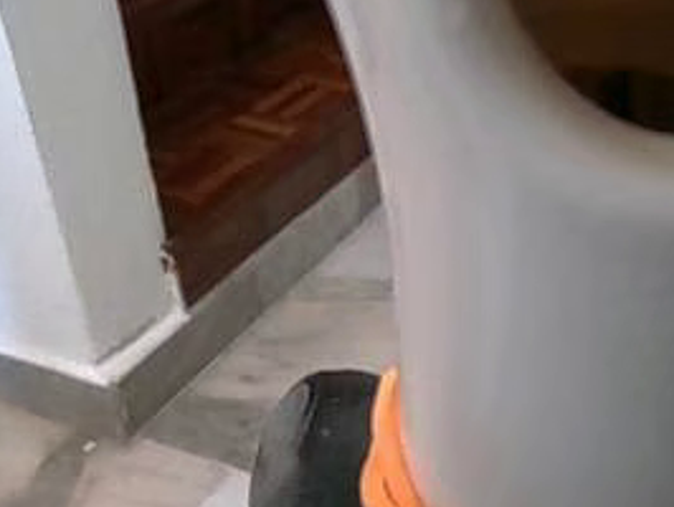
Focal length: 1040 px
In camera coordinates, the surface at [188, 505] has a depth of 1.146 meters.
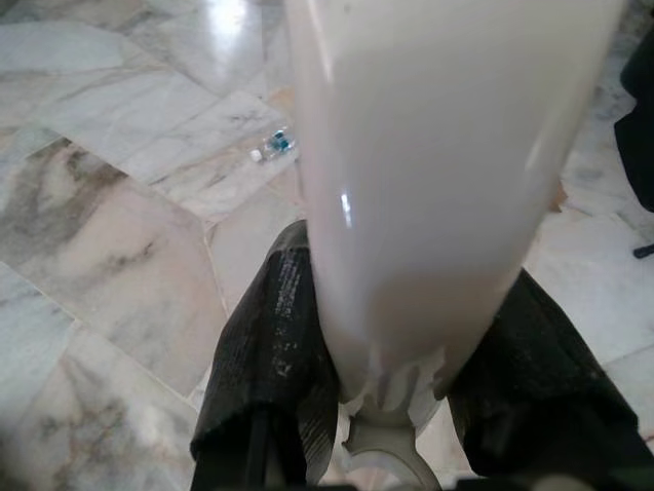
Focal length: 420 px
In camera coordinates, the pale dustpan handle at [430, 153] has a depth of 0.061 meters.
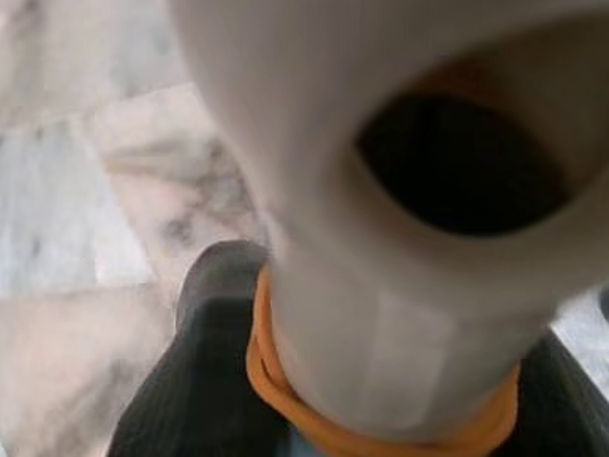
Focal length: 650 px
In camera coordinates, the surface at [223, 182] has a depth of 0.715 meters.
